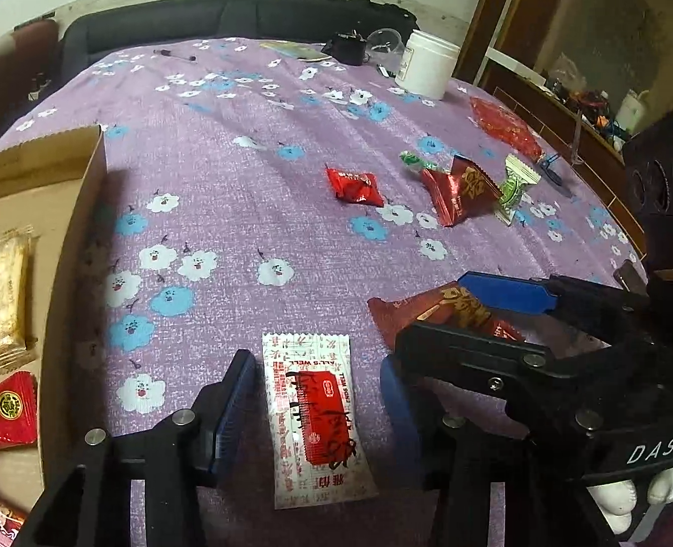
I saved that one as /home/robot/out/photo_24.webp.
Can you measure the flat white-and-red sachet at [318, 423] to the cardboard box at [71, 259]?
13.6 cm.
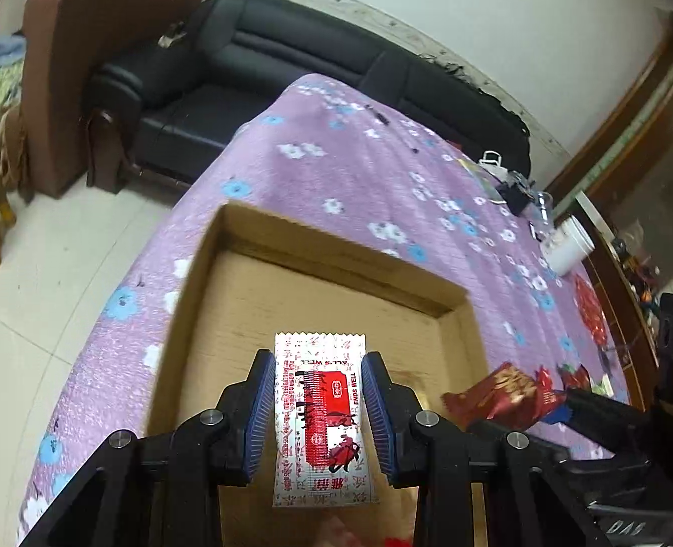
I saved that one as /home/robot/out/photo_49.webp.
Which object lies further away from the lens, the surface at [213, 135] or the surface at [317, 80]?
The surface at [213, 135].
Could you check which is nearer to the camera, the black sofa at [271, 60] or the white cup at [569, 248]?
The white cup.
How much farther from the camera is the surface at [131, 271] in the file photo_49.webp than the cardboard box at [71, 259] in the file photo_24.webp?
5.3 cm.
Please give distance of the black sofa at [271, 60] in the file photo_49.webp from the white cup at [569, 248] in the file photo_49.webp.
128.2 cm.
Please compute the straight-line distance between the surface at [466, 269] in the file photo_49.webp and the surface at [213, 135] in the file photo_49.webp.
88.9 cm.
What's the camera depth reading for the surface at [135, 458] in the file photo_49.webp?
5.4 cm.
